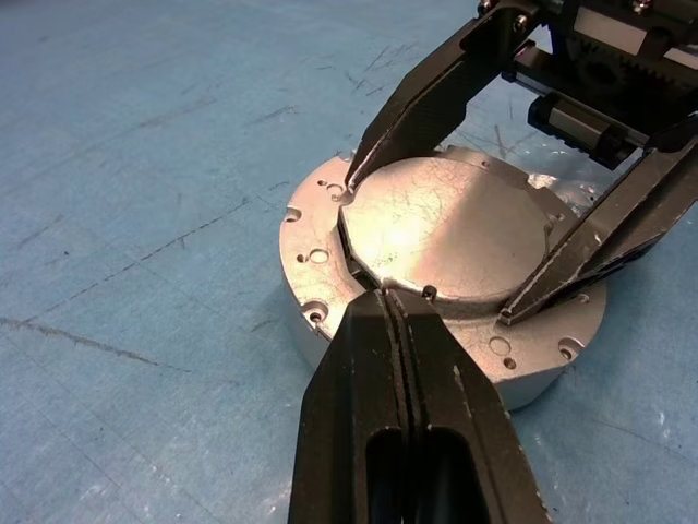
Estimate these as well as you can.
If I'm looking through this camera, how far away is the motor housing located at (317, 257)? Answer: 0.122m
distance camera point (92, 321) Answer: 0.148m
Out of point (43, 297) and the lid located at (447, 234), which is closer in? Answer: the lid located at (447, 234)
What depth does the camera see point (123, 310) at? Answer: 0.151m
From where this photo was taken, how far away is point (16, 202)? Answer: 0.188m
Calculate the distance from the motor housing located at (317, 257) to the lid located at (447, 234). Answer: 0.037m
